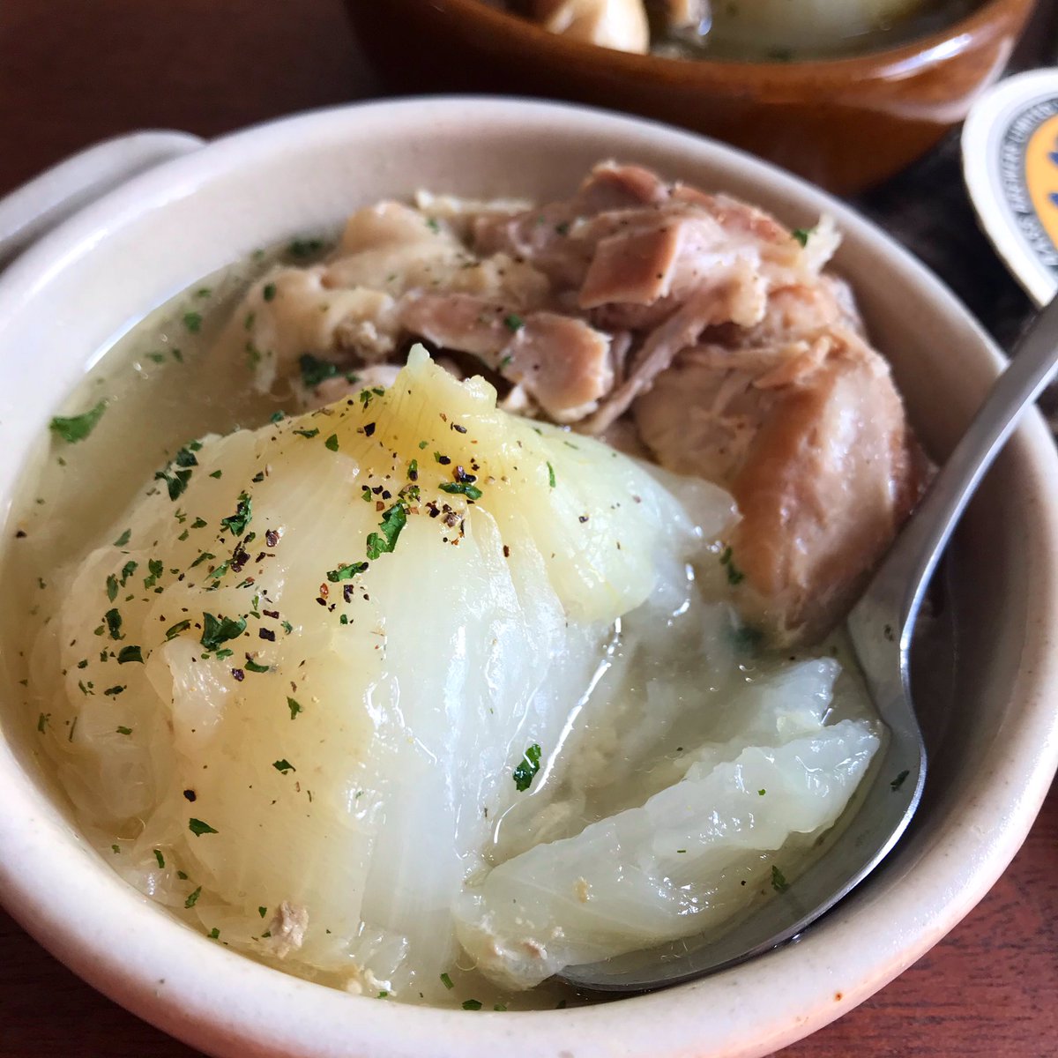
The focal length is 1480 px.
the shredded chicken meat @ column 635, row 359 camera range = 7.4 inches
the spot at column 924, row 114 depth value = 8.4 inches
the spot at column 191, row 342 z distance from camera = 7.9 inches
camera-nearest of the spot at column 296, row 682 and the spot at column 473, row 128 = the spot at column 296, row 682
